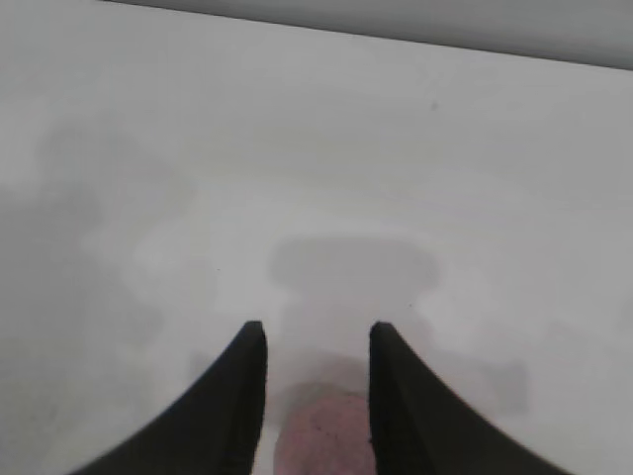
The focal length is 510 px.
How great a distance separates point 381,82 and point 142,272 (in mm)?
180

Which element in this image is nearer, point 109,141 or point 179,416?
point 179,416

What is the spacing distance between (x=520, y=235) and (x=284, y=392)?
0.503 ft

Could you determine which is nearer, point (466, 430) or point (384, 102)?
point (466, 430)

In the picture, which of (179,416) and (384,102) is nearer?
(179,416)

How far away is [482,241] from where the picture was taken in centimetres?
27.9

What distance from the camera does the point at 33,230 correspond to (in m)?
0.302

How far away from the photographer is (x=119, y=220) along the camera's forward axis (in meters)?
0.299

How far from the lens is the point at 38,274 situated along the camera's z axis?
0.969ft

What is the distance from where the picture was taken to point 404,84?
307mm

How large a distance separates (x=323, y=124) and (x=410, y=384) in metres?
0.231

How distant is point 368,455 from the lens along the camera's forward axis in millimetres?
230

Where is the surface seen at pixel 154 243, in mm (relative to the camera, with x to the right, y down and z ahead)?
(-95, 10, 294)

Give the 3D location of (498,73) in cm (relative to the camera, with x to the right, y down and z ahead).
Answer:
(10.7, -9.1, 30.4)

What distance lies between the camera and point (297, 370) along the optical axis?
0.893 feet

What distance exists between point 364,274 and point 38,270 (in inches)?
7.41

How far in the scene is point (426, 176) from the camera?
0.952 feet
